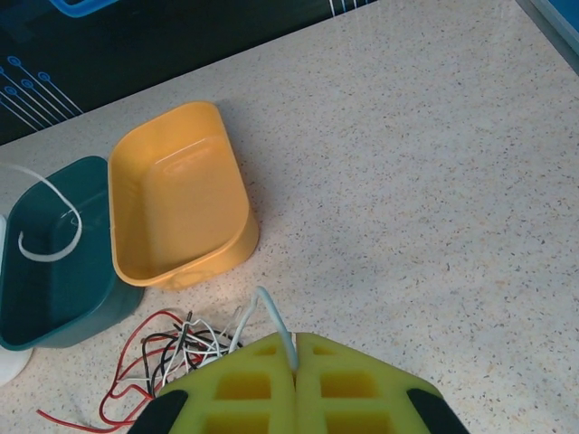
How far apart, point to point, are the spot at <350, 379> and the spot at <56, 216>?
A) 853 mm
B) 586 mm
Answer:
B
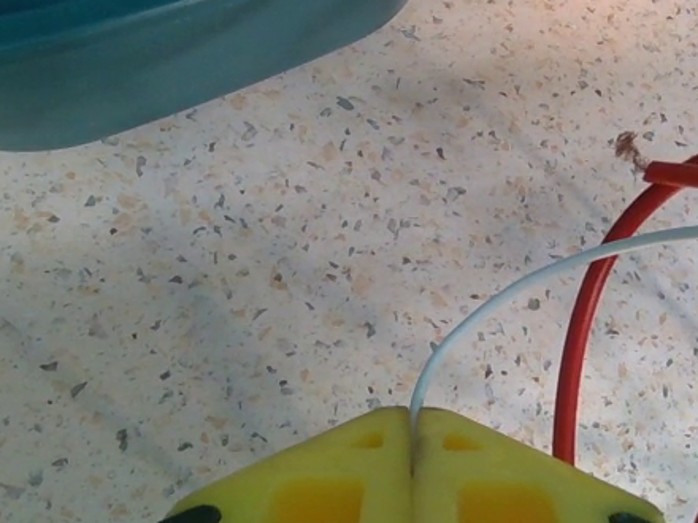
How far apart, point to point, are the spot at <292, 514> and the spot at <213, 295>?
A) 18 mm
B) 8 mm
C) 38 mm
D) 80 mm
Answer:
D
